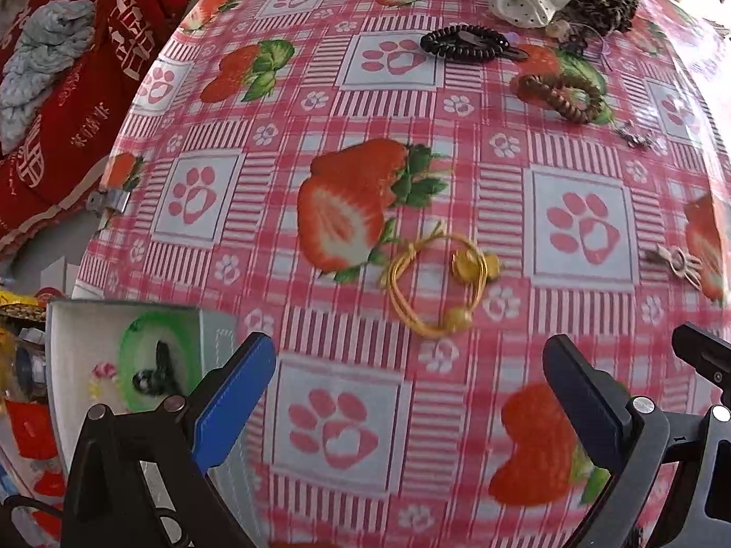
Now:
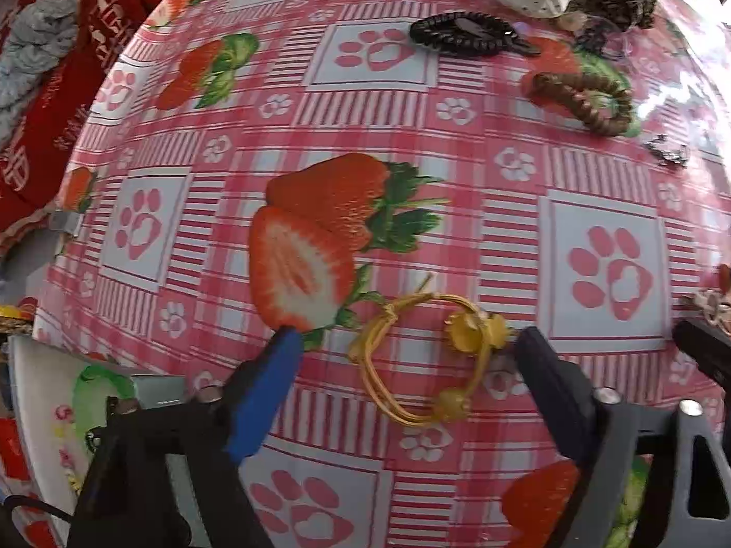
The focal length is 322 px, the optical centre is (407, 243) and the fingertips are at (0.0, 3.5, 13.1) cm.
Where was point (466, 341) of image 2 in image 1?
[468, 272]
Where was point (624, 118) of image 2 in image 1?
[595, 109]
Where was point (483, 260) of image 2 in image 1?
[480, 215]
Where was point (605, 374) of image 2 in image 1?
[582, 307]
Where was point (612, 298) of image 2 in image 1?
[584, 246]
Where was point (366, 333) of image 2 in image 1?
[393, 264]
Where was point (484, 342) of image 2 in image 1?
[481, 273]
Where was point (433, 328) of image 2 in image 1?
[443, 262]
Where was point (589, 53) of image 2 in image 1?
[571, 56]
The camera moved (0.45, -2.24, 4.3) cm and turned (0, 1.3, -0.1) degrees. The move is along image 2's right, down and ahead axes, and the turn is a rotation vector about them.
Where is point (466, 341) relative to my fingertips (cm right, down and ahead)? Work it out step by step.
Match in image 1: (468, 272)
Lens distortion: small
Corrected for the turn = (468, 272) rotated by (0, -1.3, 0.1) degrees = (460, 272)
Parallax in y = 272 - 341 = -69 px
Pixels from centre = 272 - 243 = 29 px
Depth = (focal length · move down - pixels from centre · move ahead) / parallax = (322 · (-2.24) - 29 · 4.3) / (-69) = (-721.28 - 124.7) / (-69) = -845.98 / (-69) = 12.3 cm
Right of the camera ≈ 2.3 cm
Down from the camera ≈ 3.9 cm
From the fingertips = (right, down, depth) - fingertips = (2.3, 3.9, 12.3) - (0.0, 3.5, 13.1) = (2.3, 0.4, -0.8) cm
Between the fingers? maybe
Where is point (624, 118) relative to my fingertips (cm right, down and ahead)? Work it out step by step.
Match in image 1: (595, 109)
Lens distortion: too large to triangulate
Depth by eye ≈ 13.8 cm
Right of the camera ≈ 11.9 cm
Down from the camera ≈ -6.9 cm
From the fingertips = (right, down, depth) - fingertips = (11.9, -6.9, 13.8) - (0.0, 3.5, 13.1) = (11.9, -10.4, 0.7) cm
Between the fingers? no
